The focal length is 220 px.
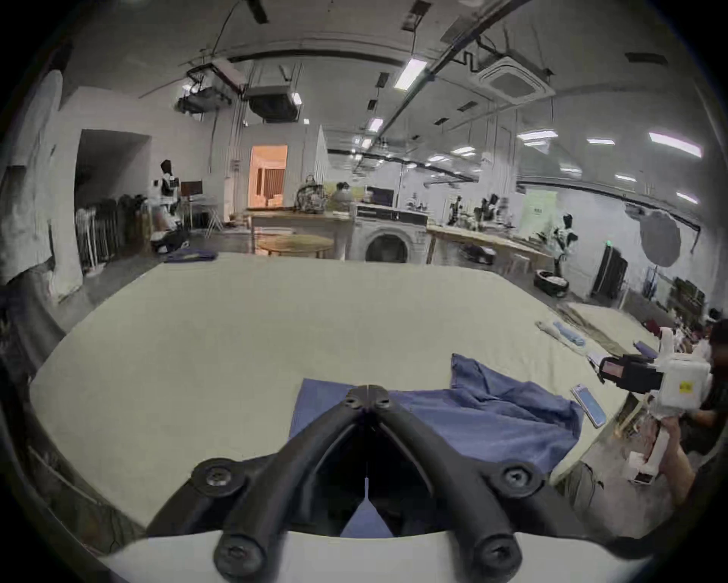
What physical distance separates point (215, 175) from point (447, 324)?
21.392 feet

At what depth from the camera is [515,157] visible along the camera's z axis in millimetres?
5008

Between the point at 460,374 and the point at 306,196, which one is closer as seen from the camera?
the point at 460,374

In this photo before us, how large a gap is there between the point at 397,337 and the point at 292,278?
50.1cm

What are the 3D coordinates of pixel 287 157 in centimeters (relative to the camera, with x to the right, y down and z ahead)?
(-221.3, -388.1, 520.7)

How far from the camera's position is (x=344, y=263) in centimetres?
110.8

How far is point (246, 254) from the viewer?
1.034 metres

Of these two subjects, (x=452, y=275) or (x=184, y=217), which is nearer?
(x=452, y=275)

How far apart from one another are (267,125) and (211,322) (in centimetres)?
687.6

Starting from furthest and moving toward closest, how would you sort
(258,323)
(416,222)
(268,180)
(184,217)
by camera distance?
(268,180), (184,217), (416,222), (258,323)

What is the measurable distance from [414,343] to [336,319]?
0.230 metres

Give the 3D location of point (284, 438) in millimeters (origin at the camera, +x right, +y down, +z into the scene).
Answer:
(-125, 229, 275)

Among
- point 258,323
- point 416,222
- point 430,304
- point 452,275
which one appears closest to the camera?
point 258,323

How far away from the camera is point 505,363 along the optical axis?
0.497 metres

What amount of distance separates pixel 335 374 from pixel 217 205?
632.8 centimetres

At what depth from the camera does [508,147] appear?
16.009 feet

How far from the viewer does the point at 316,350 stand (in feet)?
1.574

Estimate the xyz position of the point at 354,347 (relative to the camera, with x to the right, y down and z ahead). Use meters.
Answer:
(-0.023, 0.133, 0.510)

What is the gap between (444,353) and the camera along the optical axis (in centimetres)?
52.6

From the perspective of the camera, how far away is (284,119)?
4554mm

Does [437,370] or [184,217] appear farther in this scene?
[184,217]

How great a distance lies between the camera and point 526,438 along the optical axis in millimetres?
284

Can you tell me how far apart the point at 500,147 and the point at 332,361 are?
7.854m
